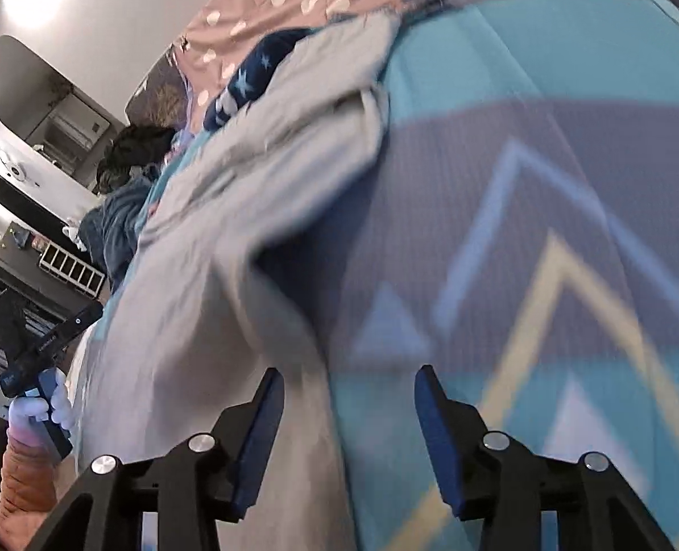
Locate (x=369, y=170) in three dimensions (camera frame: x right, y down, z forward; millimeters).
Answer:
(18, -63, 205)

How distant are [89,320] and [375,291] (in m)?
0.39

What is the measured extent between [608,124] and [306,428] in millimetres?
221

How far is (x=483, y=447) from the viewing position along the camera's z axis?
7.1 cm

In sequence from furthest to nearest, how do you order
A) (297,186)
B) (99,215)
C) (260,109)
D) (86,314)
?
(99,215) > (260,109) > (86,314) > (297,186)

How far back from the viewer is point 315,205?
0.668 ft

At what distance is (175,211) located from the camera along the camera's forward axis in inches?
17.78

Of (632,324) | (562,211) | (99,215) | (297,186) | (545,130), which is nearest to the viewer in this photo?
(632,324)

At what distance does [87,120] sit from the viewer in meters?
3.06

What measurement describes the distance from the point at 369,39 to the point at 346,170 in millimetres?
224

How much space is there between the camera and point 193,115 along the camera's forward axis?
1242 mm

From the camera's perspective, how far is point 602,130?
0.14m

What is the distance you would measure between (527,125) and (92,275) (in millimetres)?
4927

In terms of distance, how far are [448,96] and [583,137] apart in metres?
0.10

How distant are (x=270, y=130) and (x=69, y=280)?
466.4 centimetres

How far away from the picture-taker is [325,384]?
0.469 ft

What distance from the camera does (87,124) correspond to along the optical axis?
3.07 meters

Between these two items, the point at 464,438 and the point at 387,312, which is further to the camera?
the point at 387,312

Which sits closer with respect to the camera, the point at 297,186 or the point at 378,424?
the point at 378,424

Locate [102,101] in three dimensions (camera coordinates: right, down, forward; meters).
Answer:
(-1.511, -1.111, 1.640)

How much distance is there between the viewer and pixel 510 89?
0.608 feet

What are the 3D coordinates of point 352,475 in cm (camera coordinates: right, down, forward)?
(0.4, 7.4, 11.5)
